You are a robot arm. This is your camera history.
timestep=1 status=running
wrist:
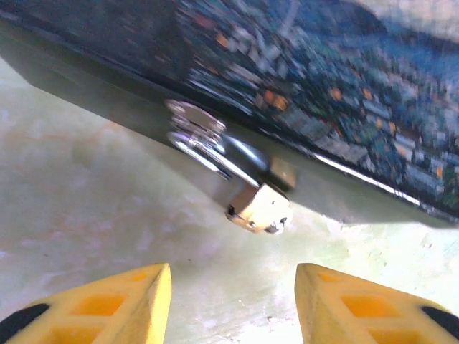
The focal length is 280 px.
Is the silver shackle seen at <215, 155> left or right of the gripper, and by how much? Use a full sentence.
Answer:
To line the gripper up with the silver shackle seen at <215, 155>, it needs to move 0.8 centimeters left.
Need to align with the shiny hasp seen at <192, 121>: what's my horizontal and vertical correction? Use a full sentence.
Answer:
In the plane perpendicular to the gripper's axis, the tool must move to align with the shiny hasp seen at <192, 121> by 1.6 centimeters left and 3.6 centimeters up.
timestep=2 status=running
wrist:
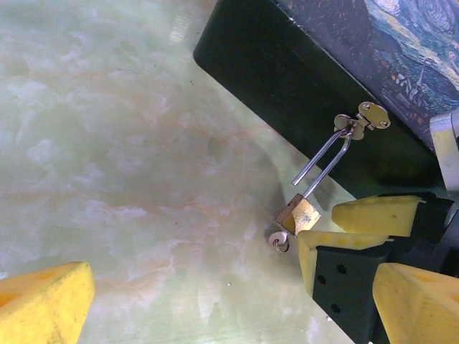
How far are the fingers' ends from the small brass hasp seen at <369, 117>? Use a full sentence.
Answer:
The straight-line distance between the gripper tips and the small brass hasp seen at <369, 117> is 13.4 centimeters.
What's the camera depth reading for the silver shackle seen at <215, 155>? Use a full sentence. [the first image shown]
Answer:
Seen from the camera, the silver shackle seen at <215, 155> lies at a depth of 13.0 centimeters.
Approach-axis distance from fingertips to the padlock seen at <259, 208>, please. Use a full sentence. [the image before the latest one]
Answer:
The fingertips would come level with the padlock seen at <259, 208> after a forward move of 6.1 centimeters.
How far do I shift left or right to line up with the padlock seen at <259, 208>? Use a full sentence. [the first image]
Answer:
Relative to the jaws, the side-to-side position of the padlock seen at <259, 208> is 1.5 centimeters right.
